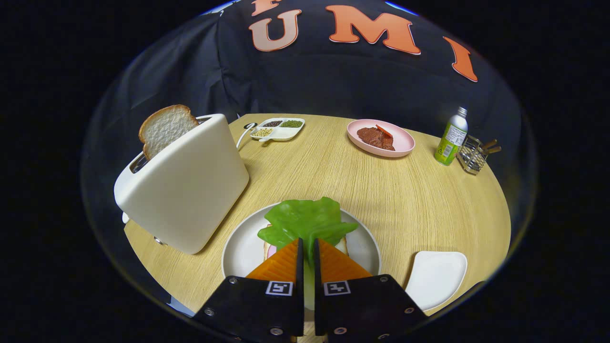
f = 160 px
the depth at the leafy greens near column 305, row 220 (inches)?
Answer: 6.5 in
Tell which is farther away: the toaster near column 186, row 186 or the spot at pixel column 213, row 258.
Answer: the spot at pixel column 213, row 258
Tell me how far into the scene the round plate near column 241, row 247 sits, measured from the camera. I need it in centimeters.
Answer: 18.6 cm
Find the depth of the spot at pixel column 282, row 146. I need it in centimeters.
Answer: 41.3 cm
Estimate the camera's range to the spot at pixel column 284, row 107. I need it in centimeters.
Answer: 75.1 cm
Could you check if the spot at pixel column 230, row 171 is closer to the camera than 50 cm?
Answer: yes
